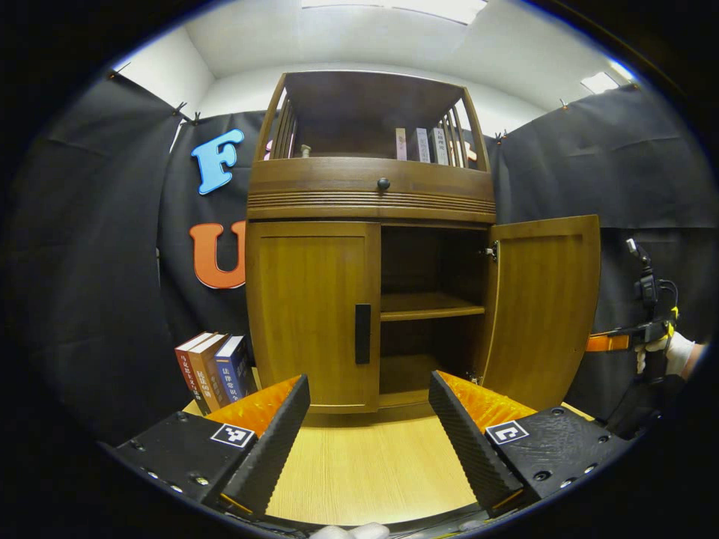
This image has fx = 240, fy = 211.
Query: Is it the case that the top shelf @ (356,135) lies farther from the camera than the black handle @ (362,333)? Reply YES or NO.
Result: YES
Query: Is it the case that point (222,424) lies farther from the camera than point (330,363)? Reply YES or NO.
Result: NO
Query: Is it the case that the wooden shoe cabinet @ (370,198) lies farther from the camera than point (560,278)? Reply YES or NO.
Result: YES
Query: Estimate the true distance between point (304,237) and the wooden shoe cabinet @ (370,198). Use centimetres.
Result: Measured in 3D, the distance from point (304,237) to the wooden shoe cabinet @ (370,198) is 15.2 cm.
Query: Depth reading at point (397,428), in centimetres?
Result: The photo places point (397,428) at a depth of 49.4 cm.
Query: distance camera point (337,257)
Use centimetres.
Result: Seen from the camera, point (337,257) lies at a depth of 44.9 cm.
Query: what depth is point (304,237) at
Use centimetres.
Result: Along the camera's viewing axis, point (304,237) is 43.9 cm out.
